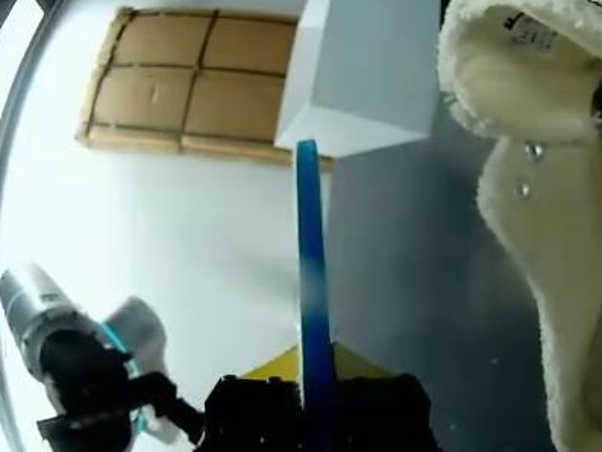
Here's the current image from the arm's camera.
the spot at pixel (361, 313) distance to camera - 0.46 m
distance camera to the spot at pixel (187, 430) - 0.21 m
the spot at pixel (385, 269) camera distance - 0.40 m
